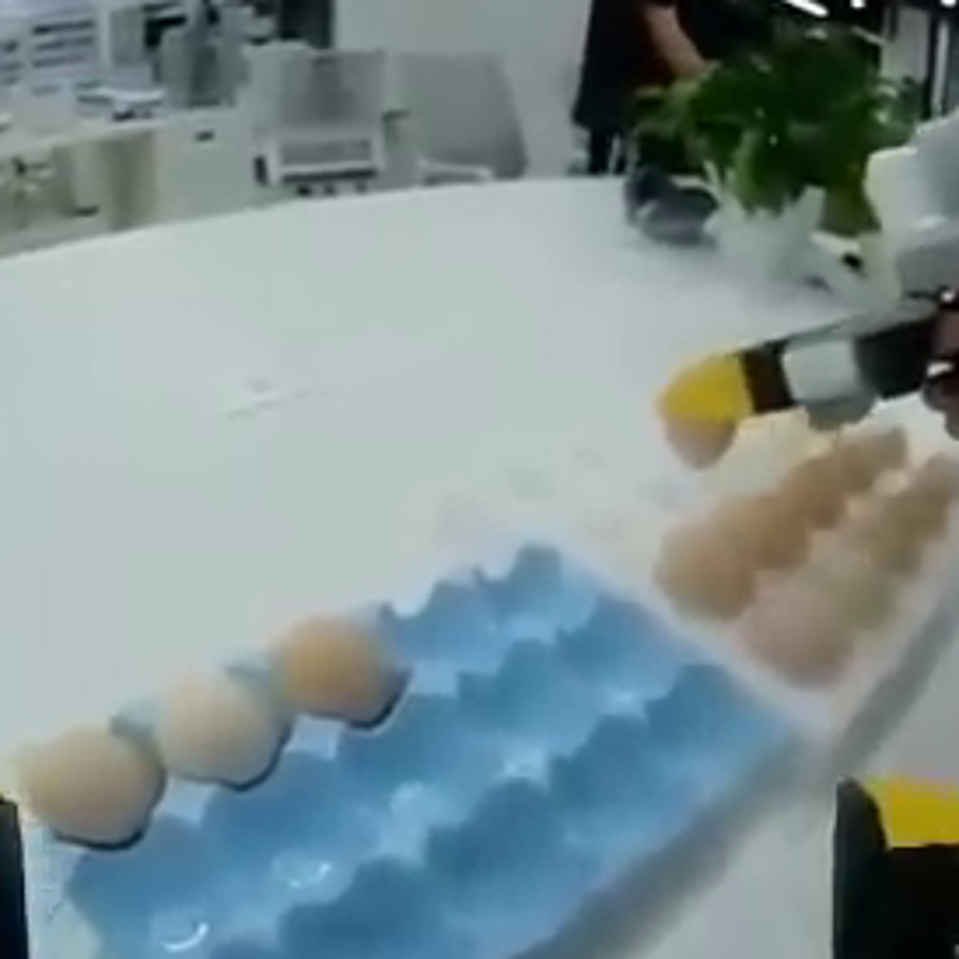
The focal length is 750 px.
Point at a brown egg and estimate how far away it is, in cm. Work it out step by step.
Pixel: (330, 666)
Endpoints: (270, 653), (400, 684)
Span in the image = √((400 - 270)² + (684 - 653)²) = 134 px
Actual span ≈ 4.7 cm
Distance from the camera = focal length · actual span / span in the image = 750 · 4.7 / 134 = 26.3 cm
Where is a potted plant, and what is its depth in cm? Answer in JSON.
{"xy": [782, 124], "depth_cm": 74.5}
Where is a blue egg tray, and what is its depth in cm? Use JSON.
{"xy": [306, 915], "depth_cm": 17.9}
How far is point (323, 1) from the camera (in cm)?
502.9
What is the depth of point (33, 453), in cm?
45.5
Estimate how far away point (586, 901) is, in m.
0.188
